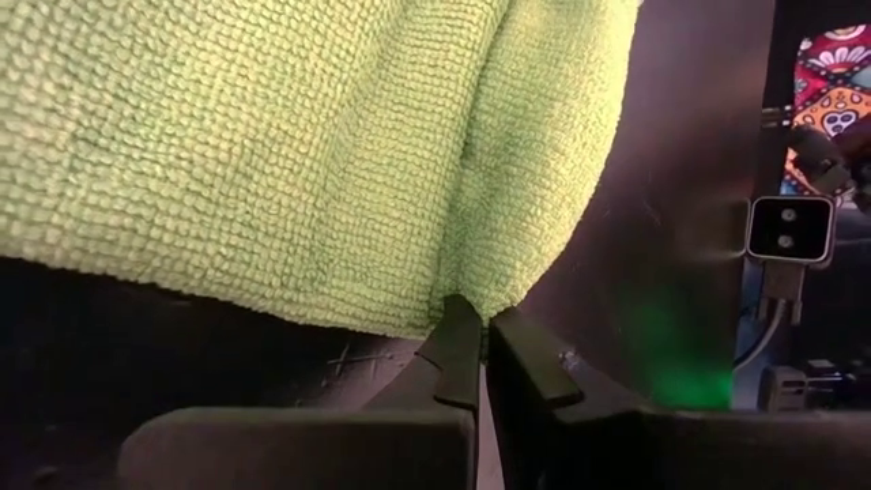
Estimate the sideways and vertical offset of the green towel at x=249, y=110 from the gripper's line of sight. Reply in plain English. In the wrist camera view, aligning the jaws with the green towel takes a move of 4.8 cm left and 5.1 cm up.
